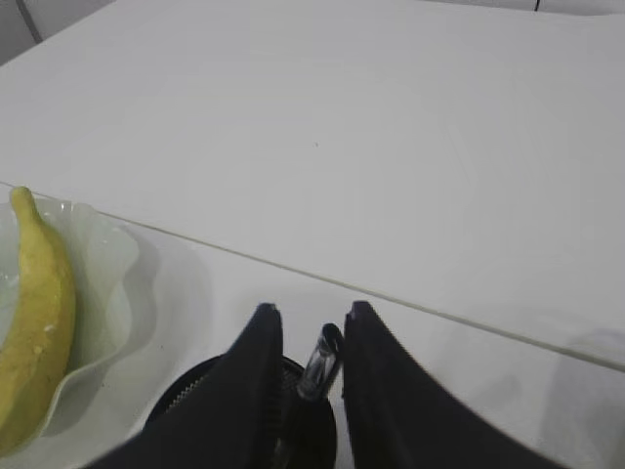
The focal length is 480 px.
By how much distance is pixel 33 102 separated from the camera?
24.82 inches

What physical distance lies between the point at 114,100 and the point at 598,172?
0.56 metres

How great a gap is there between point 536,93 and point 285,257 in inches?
14.25

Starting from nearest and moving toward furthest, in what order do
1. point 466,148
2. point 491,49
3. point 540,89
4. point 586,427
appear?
1. point 586,427
2. point 466,148
3. point 540,89
4. point 491,49

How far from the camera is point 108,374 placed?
1.124 feet

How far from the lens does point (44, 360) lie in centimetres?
29.9

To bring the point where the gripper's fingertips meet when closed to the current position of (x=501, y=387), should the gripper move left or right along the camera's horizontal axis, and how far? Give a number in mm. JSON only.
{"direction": "right", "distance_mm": 123}

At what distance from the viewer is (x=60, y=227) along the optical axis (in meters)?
0.39

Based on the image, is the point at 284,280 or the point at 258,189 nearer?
the point at 284,280

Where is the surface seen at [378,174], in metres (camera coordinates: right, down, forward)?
(0.063, -0.041, 0.475)

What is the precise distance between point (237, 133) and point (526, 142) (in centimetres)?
30.9

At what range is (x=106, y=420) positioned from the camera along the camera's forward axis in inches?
12.54

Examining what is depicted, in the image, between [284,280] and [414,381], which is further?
[284,280]

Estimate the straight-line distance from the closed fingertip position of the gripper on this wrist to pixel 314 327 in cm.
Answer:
24.2

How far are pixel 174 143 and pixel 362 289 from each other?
0.951 feet

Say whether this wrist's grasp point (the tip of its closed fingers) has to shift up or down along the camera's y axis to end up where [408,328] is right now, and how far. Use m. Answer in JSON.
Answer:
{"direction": "down", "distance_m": 0.057}

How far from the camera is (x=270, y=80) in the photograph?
2.046ft

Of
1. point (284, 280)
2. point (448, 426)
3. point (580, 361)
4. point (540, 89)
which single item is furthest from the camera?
point (540, 89)

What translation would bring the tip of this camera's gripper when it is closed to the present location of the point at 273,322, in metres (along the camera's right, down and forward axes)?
(-0.008, -0.002, -0.017)

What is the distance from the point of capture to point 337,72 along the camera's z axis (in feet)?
2.05

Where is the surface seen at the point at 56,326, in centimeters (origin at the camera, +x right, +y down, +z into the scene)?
(-17.6, 7.6, 33.0)

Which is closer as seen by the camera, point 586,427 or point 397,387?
point 397,387

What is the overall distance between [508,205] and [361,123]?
0.615 ft

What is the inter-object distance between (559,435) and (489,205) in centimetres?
20.1

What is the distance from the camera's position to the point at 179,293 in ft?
1.27

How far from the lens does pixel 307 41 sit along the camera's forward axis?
0.70 meters

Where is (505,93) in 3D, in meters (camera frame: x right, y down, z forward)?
(0.221, -0.142, 0.559)
